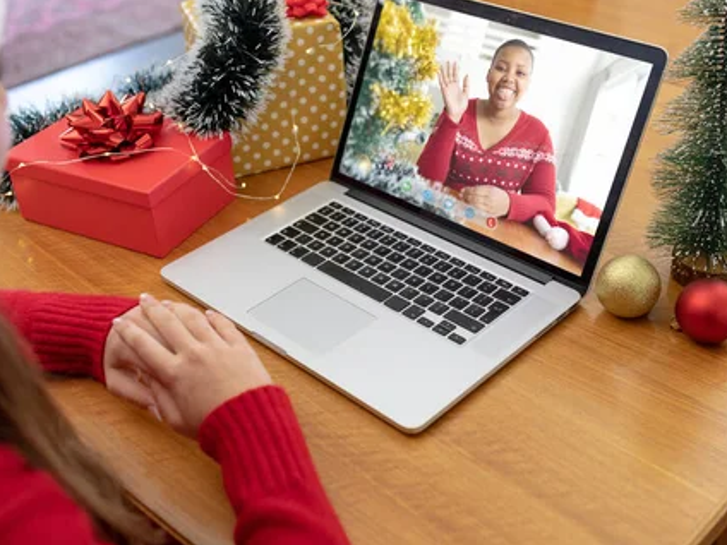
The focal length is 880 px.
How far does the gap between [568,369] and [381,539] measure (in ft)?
0.78

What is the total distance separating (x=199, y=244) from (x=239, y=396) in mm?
300

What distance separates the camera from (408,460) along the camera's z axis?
695mm

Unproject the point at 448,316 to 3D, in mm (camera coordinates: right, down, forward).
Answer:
(78, 40, 816)

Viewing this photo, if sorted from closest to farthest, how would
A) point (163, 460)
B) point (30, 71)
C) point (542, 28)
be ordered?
point (163, 460) < point (542, 28) < point (30, 71)

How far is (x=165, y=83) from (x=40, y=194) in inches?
9.2

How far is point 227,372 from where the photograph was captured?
714 mm

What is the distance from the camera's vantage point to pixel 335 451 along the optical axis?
71cm

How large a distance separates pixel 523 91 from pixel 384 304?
0.25 meters

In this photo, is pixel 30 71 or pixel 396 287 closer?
pixel 396 287

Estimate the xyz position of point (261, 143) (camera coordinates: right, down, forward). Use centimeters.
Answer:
(-12, -15, 104)

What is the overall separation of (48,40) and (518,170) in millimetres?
2651

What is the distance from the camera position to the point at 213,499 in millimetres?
678

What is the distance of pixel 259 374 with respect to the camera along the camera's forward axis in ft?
2.35

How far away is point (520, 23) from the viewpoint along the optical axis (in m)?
0.86

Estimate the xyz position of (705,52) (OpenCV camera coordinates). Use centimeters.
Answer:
(30, -20, 78)

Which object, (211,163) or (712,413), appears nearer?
(712,413)

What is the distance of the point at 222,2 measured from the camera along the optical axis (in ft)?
3.14

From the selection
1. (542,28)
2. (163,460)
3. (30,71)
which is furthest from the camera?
(30,71)

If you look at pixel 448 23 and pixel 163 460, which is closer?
pixel 163 460

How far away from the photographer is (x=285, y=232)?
0.94 metres

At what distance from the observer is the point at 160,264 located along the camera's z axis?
922 millimetres

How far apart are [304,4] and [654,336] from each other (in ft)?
1.77
